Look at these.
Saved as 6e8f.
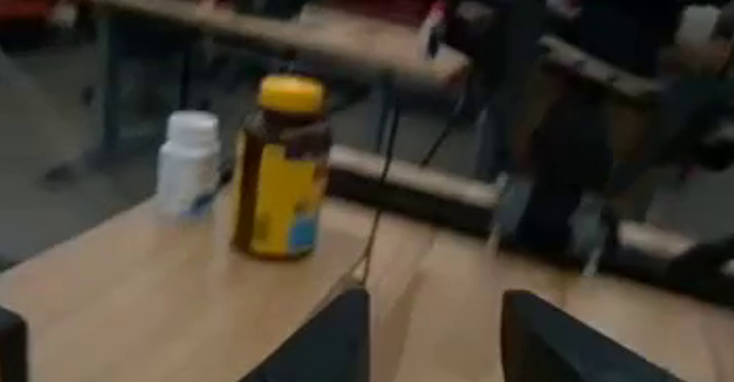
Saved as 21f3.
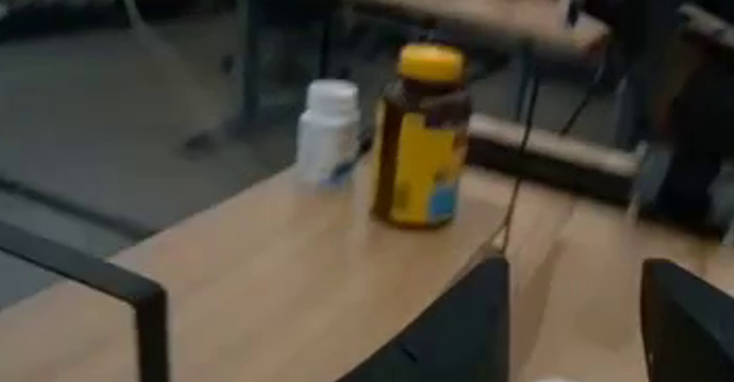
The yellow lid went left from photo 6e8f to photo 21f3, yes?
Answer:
No.
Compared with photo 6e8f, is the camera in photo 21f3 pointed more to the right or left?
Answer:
Left.
